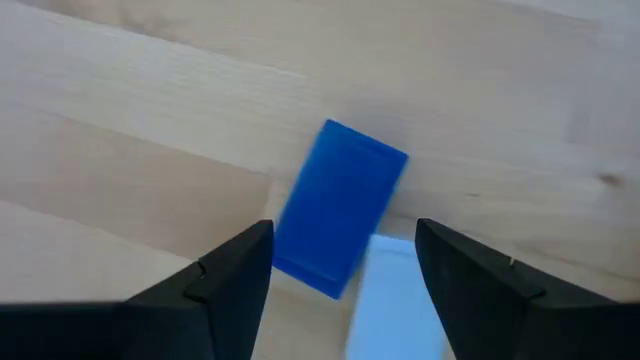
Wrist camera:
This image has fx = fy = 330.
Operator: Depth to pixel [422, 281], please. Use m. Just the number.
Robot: 0.12
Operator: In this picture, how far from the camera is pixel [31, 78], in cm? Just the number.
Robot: 15
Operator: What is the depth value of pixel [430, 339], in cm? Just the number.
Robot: 12
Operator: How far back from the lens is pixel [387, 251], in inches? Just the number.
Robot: 5
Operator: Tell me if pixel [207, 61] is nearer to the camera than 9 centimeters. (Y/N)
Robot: N
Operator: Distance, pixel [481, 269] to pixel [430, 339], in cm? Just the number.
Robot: 7
